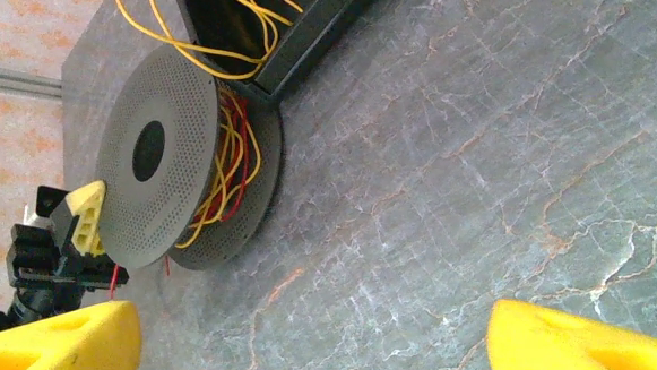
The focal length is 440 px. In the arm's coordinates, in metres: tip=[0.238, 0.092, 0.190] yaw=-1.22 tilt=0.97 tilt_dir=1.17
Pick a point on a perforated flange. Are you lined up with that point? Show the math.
Perforated flange: pixel (161, 135)
Spot straight below the gripper: (578, 264)
Offset right in the picture ~ -0.300 m
Offset up in the picture ~ 0.096 m
Picture right, in the arm's axes = (cos(yaw), sin(yaw)) = (cos(-1.22), sin(-1.22)) = (0.344, -0.939)
Picture up, in the arm's axes = (-sin(yaw), cos(yaw)) = (0.939, 0.344)
Move = offset right * picture right + offset up * picture up = -0.300 * (0.344, -0.939) + 0.096 * (0.939, 0.344) = (-0.013, 0.315) m
Target = tip + move = (0.238, 0.092) + (-0.013, 0.315) = (0.225, 0.407) m
Length of the move = sqrt((-0.013)**2 + 0.315**2) = 0.315 m
Lined up (within 0.02 m)? 0.315 >= 0.02, so no
